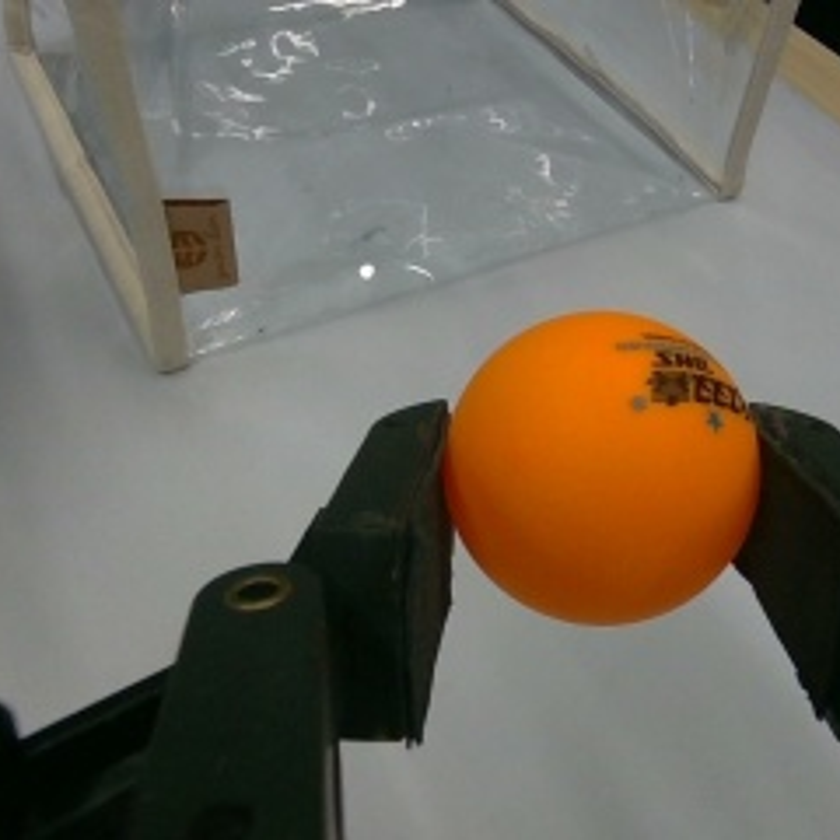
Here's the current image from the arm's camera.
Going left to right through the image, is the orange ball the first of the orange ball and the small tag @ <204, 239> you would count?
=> No.
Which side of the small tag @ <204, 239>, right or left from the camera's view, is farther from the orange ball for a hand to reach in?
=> Left.
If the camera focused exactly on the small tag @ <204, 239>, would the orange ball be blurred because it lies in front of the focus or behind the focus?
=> In front of the focus.
